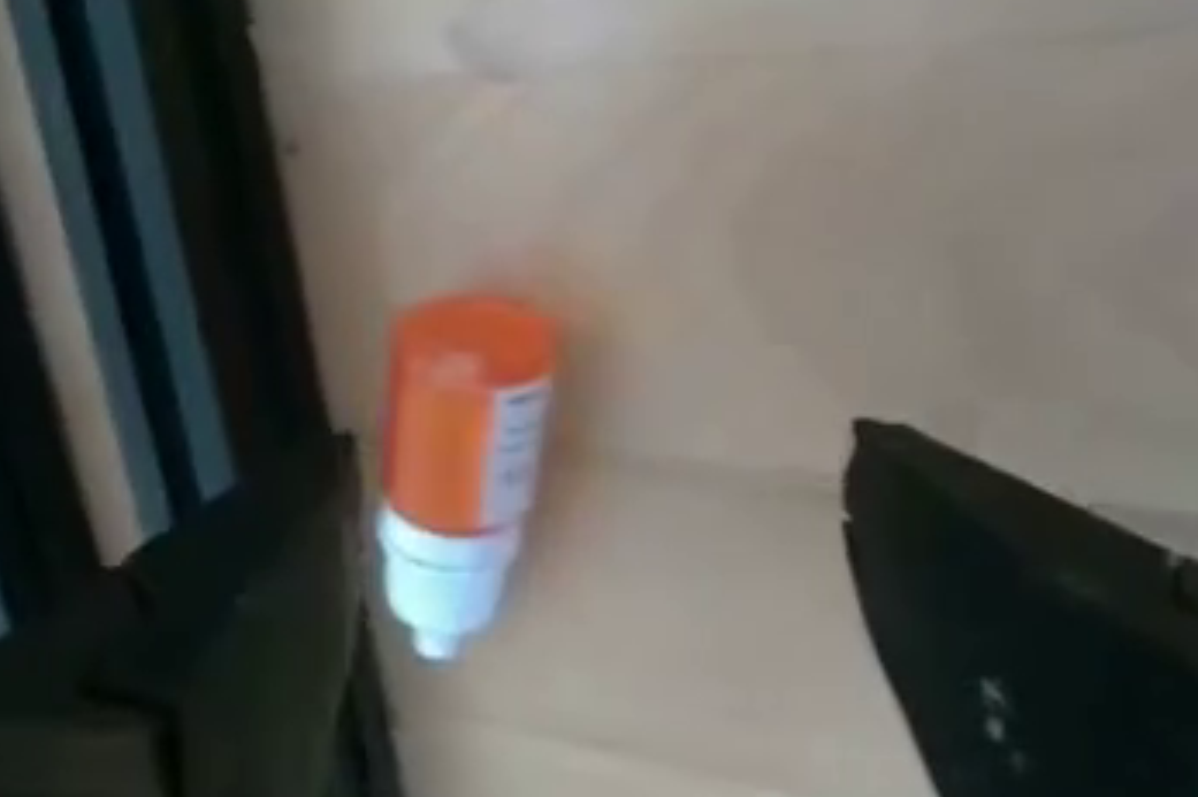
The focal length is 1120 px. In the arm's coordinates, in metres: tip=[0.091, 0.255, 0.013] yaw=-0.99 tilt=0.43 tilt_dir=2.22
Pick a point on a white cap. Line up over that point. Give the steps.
White cap: at (450, 574)
Where the gripper would land: (659, 360)
Gap right in the image ≈ -0.017 m
Gap up in the image ≈ -0.020 m
Image right, in the arm's axes = (cos(yaw), sin(yaw)) = (cos(-0.99), sin(-0.99)) = (0.549, -0.836)
Image up, in the arm's axes = (-sin(yaw), cos(yaw)) = (0.836, 0.549)
Move = gap right × image right + gap up × image up = -0.017 × (0.549, -0.836) + (-0.020) × (0.836, 0.549) = (-0.026, 0.003) m
New position = tip + move = (0.091, 0.255) + (-0.026, 0.003) = (0.065, 0.258) m
Distance to move = √((-0.026)² + 0.003²) = 0.026 m
Lined up to begin with (within 0.02 m)? 0.026 ≥ 0.02, so no
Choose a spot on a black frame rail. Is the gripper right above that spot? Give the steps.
Black frame rail: at (122, 146)
Where the gripper would land: (659, 360)
Gap right in the image ≈ -0.056 m
Gap up in the image ≈ 0.025 m
Image right, in the arm's axes = (cos(yaw), sin(yaw)) = (cos(-0.99), sin(-0.99)) = (0.549, -0.836)
Image up, in the arm's axes = (-sin(yaw), cos(yaw)) = (0.836, 0.549)
Move = gap right × image right + gap up × image up = -0.056 × (0.549, -0.836) + 0.025 × (0.836, 0.549) = (-0.010, 0.061) m
New position = tip + move = (0.091, 0.255) + (-0.010, 0.061) = (0.081, 0.316) m
Distance to move = √((-0.010)² + 0.061²) = 0.062 m
Lined up (within 0.02 m)? 0.062 ≥ 0.02, so no
